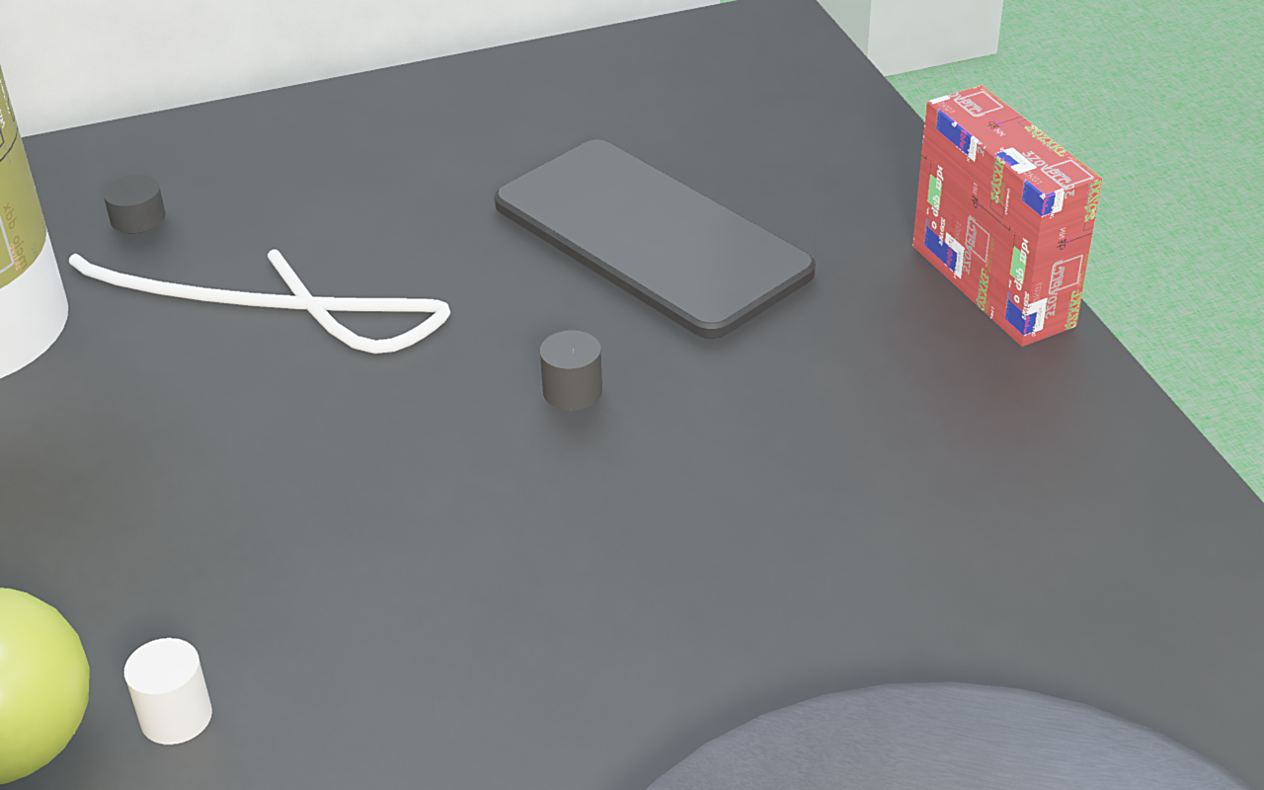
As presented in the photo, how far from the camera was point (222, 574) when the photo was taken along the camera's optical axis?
65.6cm

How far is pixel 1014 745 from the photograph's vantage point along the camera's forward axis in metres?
0.568

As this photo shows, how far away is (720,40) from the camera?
940mm

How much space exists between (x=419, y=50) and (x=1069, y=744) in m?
0.680

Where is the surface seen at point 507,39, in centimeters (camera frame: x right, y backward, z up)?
(-7.7, -111.9, 21.9)

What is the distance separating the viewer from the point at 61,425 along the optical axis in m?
0.721

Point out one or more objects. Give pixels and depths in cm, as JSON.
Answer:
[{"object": "phone", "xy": [656, 237], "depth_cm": 79.4}, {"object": "cylinder", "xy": [571, 369], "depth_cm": 70.7}]

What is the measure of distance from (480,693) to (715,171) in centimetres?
32.6

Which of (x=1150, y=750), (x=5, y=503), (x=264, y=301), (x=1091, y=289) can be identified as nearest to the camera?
(x=1150, y=750)

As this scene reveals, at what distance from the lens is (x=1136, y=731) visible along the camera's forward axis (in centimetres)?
56.3

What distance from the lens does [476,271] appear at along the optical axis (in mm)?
792

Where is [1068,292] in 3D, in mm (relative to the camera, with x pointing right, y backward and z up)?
(178, -737, 42)

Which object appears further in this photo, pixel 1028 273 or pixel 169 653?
pixel 1028 273

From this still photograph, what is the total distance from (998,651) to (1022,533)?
5.9 cm

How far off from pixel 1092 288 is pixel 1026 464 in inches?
62.46

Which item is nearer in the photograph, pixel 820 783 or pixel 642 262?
pixel 820 783

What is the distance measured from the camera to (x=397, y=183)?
2.776 ft

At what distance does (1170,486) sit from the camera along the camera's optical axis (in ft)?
2.230
